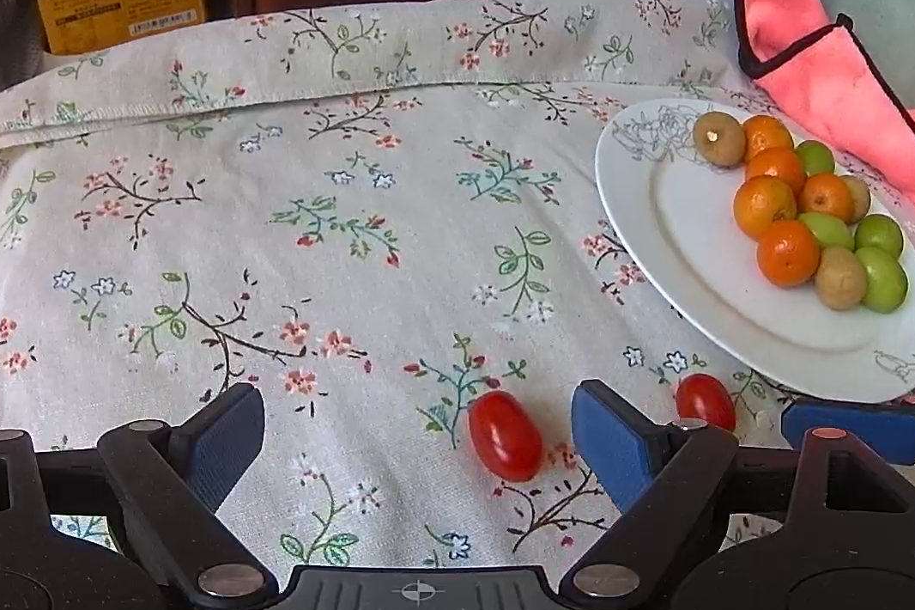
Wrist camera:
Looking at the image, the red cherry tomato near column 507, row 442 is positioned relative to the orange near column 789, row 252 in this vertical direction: down.
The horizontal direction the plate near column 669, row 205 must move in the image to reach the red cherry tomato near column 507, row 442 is left.
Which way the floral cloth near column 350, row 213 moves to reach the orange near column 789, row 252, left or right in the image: right.
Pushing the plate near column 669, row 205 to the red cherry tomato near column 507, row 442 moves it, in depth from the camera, closer
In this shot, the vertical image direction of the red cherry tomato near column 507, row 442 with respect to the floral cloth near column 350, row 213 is down.
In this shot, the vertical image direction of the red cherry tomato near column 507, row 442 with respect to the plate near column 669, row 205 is down.
